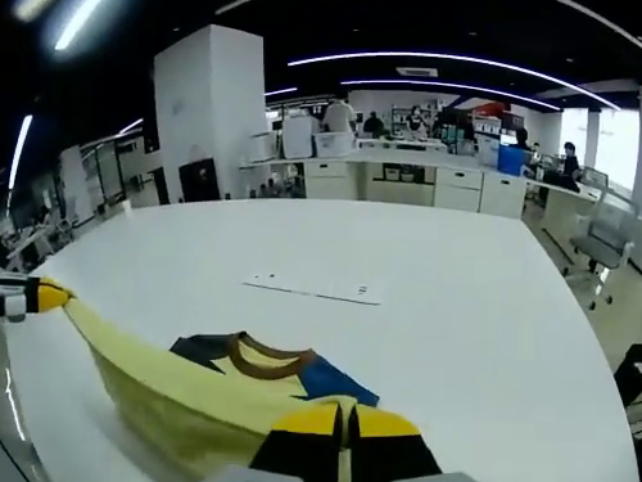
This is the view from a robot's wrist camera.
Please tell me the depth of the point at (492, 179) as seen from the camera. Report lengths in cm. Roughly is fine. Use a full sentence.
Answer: From the lens, the point at (492, 179) is about 187 cm away.
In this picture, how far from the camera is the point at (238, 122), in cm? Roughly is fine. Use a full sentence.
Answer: The point at (238, 122) is at a depth of 275 cm.
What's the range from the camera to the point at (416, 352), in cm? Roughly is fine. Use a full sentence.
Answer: The distance from the camera to the point at (416, 352) is 34 cm.
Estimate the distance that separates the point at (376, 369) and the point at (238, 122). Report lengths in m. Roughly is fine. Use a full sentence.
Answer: As the crow flies, the point at (376, 369) to the point at (238, 122) is 3.03 m.
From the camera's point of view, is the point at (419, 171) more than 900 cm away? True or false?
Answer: False.
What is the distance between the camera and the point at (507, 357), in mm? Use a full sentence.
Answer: The point at (507, 357) appears at a camera distance of 296 mm.
